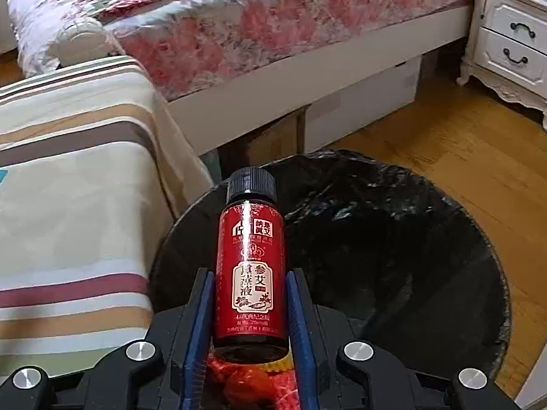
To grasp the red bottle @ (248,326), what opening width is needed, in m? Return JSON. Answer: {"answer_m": 0.022}
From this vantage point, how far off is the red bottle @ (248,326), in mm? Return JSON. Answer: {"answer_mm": 102}
